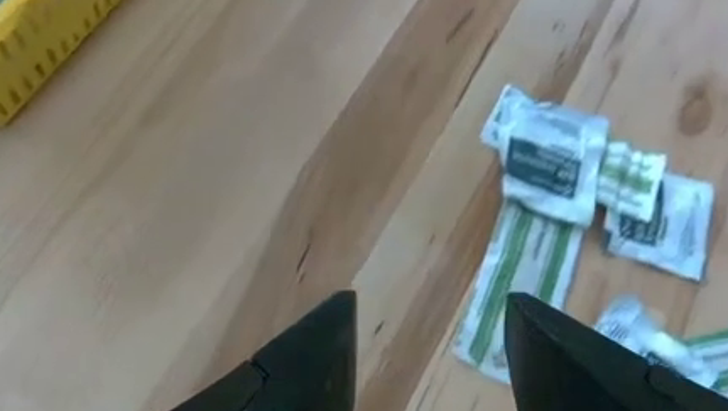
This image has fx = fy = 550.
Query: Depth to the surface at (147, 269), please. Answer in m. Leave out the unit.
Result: 0.219
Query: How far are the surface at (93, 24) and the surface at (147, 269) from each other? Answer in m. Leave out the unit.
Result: 0.110
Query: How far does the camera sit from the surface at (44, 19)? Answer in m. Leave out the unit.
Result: 0.205
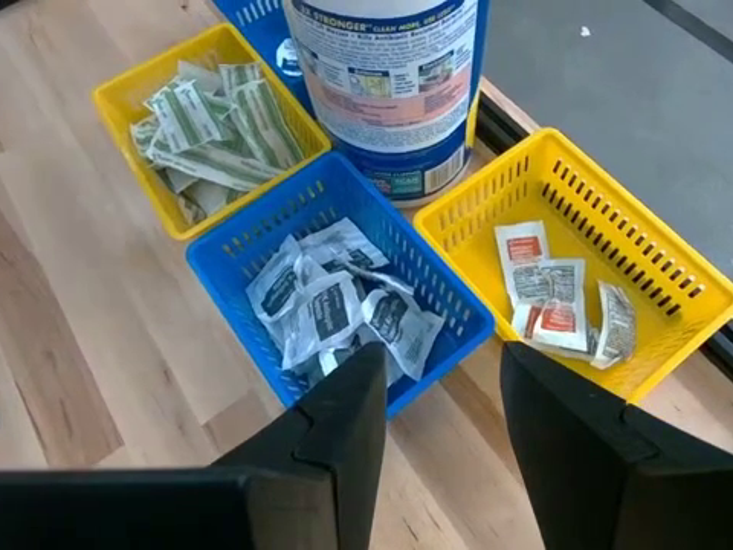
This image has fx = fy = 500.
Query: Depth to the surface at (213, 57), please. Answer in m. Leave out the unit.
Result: 0.382
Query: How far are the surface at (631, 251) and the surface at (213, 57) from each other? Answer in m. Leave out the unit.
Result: 0.330
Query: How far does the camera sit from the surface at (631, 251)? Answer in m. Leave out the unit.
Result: 0.293
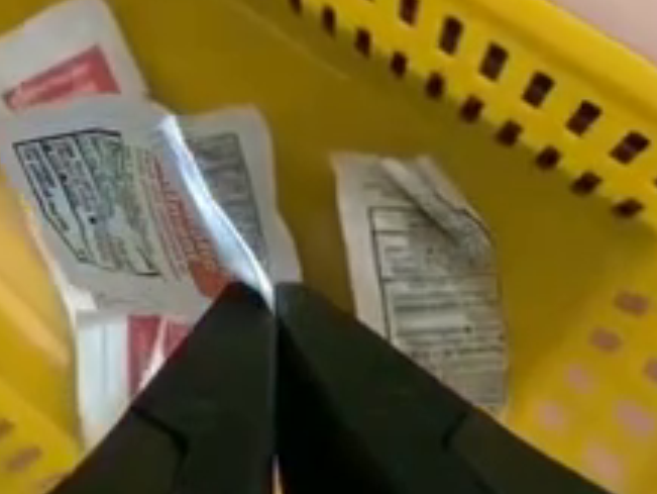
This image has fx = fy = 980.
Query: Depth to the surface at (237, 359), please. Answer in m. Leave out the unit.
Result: 0.085
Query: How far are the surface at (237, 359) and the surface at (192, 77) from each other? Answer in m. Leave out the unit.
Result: 0.103
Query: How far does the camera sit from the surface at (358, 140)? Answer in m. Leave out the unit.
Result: 0.173
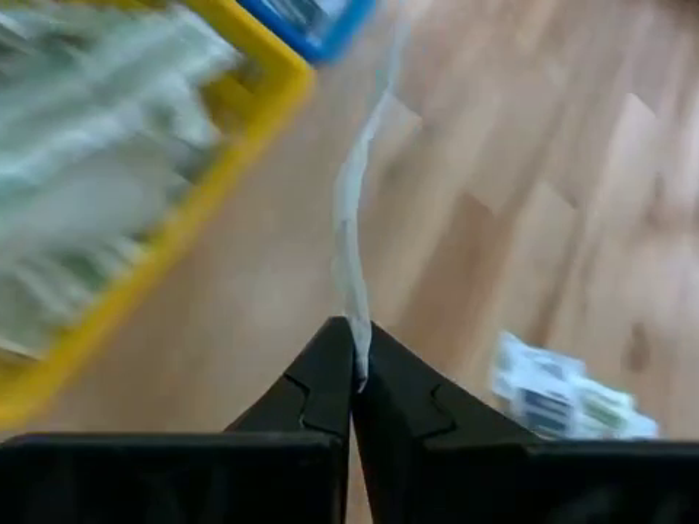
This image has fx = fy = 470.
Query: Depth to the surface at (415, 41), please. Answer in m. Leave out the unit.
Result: 0.294
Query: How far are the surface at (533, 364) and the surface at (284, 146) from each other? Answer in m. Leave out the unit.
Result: 0.172
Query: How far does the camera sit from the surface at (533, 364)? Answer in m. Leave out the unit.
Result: 0.257
